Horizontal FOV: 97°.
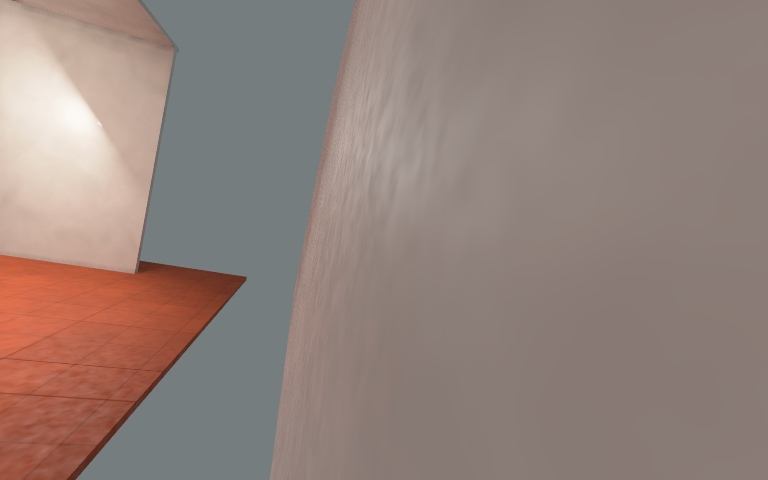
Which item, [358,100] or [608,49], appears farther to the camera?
[358,100]

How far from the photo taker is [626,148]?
0.248 ft

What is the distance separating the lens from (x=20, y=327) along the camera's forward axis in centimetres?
215.6

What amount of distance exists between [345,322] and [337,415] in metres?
0.092

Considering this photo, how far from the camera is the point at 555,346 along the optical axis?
0.084m

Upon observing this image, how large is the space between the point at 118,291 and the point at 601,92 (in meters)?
4.041

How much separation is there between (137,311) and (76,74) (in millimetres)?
2766

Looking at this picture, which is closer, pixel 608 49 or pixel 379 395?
pixel 608 49

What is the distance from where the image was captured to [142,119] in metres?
3.778

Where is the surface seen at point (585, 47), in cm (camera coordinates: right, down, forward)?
(5.5, -5.3, 9.4)

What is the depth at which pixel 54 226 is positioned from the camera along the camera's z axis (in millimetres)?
3671

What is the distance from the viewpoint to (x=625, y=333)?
0.068m

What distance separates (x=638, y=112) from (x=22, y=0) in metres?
5.472

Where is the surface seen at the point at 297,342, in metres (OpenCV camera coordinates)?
(-0.323, 0.383, 1.274)

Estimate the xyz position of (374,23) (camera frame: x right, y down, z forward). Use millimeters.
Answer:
(-19, -444, 699)

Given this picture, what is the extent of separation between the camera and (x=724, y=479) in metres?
0.050

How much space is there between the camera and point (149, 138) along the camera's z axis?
3.808m

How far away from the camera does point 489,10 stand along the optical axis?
6.31 inches

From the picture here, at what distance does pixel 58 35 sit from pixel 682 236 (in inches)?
210.33

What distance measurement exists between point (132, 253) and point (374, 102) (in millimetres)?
4425

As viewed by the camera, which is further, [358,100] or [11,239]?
[11,239]

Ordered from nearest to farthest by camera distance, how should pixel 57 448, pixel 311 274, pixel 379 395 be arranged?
pixel 379 395
pixel 311 274
pixel 57 448

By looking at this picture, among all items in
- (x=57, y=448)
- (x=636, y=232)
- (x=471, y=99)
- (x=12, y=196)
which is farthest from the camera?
(x=12, y=196)
